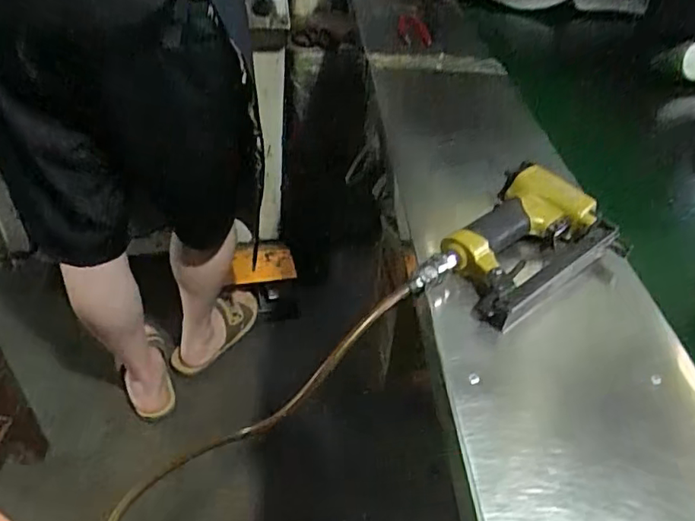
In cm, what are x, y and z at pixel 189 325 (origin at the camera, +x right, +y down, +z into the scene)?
(-32.4, 13.4, 121.1)

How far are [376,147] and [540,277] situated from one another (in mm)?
871

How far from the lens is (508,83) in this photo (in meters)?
1.161

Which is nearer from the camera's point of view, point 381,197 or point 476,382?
point 476,382

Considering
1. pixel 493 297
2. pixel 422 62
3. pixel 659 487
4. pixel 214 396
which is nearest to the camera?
pixel 659 487

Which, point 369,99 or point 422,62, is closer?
point 422,62

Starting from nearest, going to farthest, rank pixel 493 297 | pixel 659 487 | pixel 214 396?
pixel 659 487 < pixel 493 297 < pixel 214 396

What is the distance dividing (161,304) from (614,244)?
2.921 ft

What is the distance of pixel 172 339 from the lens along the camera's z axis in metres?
1.287

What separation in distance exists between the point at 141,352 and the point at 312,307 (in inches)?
18.30

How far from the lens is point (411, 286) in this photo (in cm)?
53.0

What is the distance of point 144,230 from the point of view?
1.082 metres

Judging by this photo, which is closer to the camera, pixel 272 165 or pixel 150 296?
pixel 150 296

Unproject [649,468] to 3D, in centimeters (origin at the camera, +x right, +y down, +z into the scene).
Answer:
(22.4, 15.4, 43.8)

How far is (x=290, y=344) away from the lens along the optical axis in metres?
1.423

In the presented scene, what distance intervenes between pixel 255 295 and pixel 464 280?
0.940m

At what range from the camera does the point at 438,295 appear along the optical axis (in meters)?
0.564

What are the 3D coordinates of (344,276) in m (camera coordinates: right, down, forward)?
(-0.009, 0.042, 1.503)

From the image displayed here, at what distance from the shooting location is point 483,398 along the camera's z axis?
469 millimetres

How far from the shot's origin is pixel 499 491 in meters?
0.406

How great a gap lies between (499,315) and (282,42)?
3.590 ft

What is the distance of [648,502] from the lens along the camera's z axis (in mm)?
413

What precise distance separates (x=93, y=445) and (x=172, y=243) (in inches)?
19.47
